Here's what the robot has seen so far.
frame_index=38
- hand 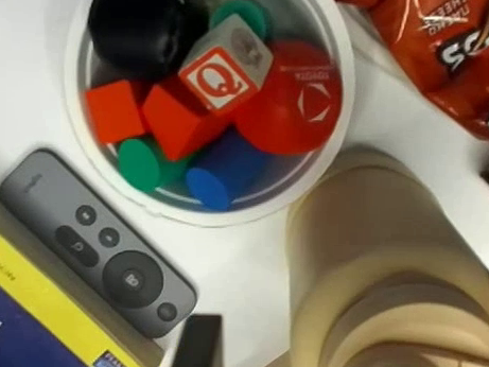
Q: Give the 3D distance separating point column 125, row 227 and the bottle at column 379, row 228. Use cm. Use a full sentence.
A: The estimated distance from the bottle at column 379, row 228 to point column 125, row 227 is 22.1 centimetres.
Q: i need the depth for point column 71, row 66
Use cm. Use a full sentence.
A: In this image, the depth of point column 71, row 66 is roughly 42.3 centimetres.
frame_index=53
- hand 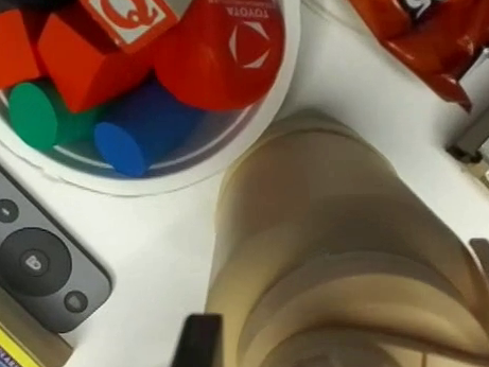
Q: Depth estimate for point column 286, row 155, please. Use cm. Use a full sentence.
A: Looking through the camera, point column 286, row 155 is about 31.9 centimetres away.
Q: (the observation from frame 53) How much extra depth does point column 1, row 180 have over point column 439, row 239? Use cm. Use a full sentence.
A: The front-to-back separation from point column 439, row 239 back to point column 1, row 180 is 19.8 centimetres.
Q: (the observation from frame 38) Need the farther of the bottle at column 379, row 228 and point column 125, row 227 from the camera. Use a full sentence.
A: Comparing how far the bottle at column 379, row 228 and point column 125, row 227 are from the camera, the farther is point column 125, row 227.
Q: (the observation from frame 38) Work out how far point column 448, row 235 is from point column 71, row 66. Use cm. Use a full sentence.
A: As the crow flies, point column 448, row 235 to point column 71, row 66 is 22.2 centimetres.
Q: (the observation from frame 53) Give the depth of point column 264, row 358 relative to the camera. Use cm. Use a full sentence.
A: Point column 264, row 358 lies at roughly 18.7 centimetres from the camera.
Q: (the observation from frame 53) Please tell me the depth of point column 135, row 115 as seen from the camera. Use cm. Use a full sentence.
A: In camera coordinates, point column 135, row 115 has a depth of 35.2 centimetres.
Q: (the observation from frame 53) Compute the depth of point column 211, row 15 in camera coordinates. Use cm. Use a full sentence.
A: Point column 211, row 15 lies at roughly 32.8 centimetres from the camera.
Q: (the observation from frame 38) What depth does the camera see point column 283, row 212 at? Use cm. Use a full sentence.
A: The distance between the lens and point column 283, row 212 is 49.0 centimetres.
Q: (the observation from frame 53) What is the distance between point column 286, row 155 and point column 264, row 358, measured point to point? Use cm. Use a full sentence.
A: Going straight from point column 286, row 155 to point column 264, row 358 covers 14.3 centimetres.
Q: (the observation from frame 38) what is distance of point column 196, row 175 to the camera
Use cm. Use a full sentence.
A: Relative to the camera, point column 196, row 175 sits at a depth of 42.6 centimetres.
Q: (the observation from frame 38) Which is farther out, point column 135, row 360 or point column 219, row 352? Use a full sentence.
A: Seen from the camera, of point column 135, row 360 and point column 219, row 352 the further one is point column 135, row 360.
